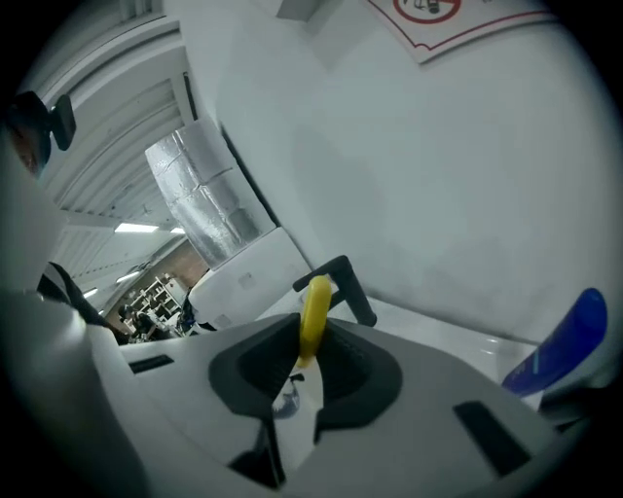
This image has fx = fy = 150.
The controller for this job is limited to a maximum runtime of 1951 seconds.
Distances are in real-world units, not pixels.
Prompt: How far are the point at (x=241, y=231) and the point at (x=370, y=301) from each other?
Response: The estimated distance from the point at (x=370, y=301) to the point at (x=241, y=231) is 0.557 m.

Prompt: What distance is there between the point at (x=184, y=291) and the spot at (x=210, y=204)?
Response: distance from the point at (x=184, y=291) to the spot at (x=210, y=204) is roughly 5.601 m

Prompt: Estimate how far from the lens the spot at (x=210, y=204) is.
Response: The photo places the spot at (x=210, y=204) at a depth of 0.541 m.

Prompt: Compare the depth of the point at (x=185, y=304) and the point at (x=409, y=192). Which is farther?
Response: Between the point at (x=409, y=192) and the point at (x=185, y=304), the one that lies farther from the camera is the point at (x=185, y=304).

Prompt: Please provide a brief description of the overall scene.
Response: The photograph shows an indoor space with a pale wall, a ribbed ceiling and bright overhead lights, viewed at a tilt through a wide-angle lens. A gripper occupies the foreground, with a silver foil-covered structure beyond it and a blue object to the right. Part of a sign with a red border is visible on the wall at the top.

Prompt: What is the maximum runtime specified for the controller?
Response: 1951 seconds

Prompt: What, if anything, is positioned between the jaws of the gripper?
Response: A slender yellow object is positioned between the dark jaws of the gripper.

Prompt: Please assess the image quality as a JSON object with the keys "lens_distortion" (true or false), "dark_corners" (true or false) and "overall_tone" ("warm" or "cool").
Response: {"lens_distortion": true, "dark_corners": true, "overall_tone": "cool"}

